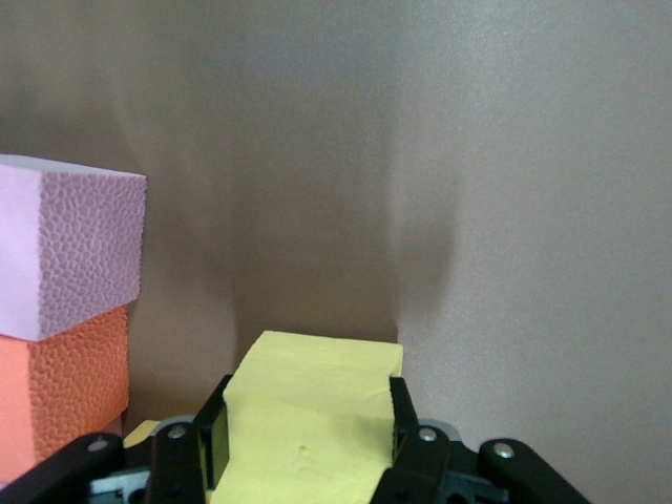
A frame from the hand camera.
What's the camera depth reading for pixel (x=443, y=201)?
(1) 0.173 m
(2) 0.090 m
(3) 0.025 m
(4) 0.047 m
(1)

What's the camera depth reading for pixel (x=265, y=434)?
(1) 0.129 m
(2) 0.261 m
(1)

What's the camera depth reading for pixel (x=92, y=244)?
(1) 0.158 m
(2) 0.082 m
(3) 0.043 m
(1)

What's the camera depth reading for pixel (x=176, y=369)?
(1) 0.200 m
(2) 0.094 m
(1)

